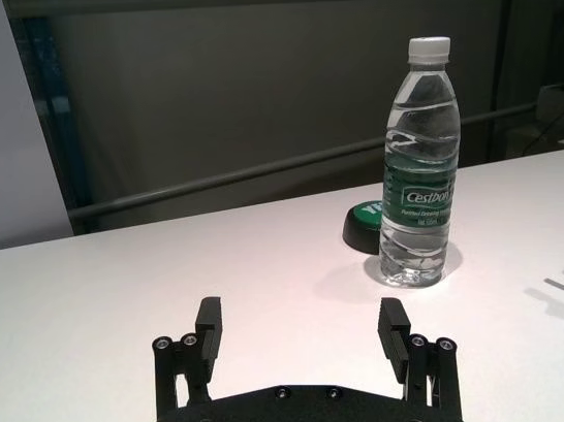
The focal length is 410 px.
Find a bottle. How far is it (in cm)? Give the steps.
Location: (423, 164)
Edge pixels: (411, 287), (430, 37)
Size in pixels = √((430 - 411)² + (287 - 37)²) = 251 px
Physical size ≈ 23.6 cm
Depth = focal length × physical size / size in pixels = 410 × 23.6 / 251 = 38.5 cm
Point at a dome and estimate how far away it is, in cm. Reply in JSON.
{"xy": [366, 225], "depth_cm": 47.0}
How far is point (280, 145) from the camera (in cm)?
111.5
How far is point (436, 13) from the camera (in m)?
1.192
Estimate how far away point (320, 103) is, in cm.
112.2
